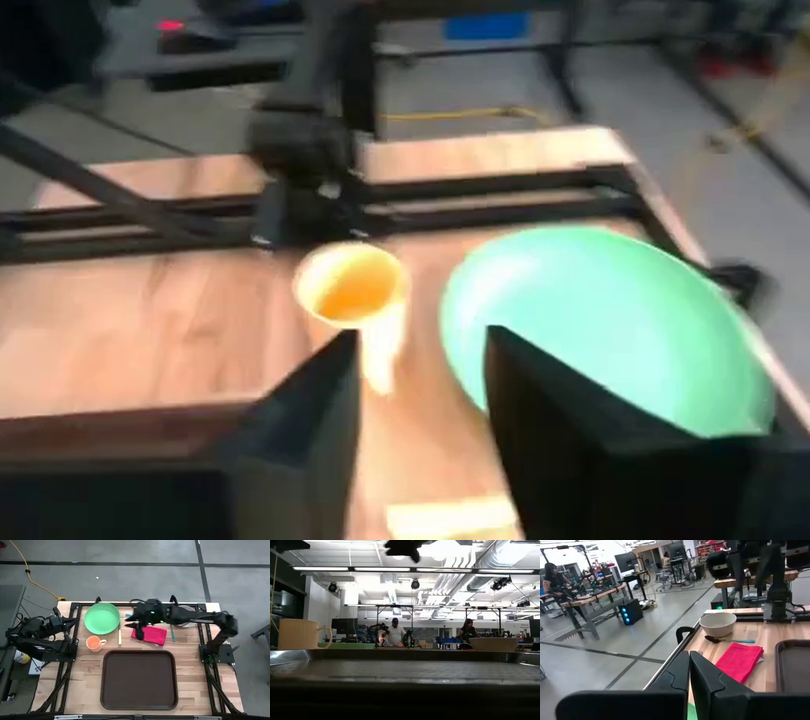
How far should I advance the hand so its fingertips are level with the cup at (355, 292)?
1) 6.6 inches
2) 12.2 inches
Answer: 2
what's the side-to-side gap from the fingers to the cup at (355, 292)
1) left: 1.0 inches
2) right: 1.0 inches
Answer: 1
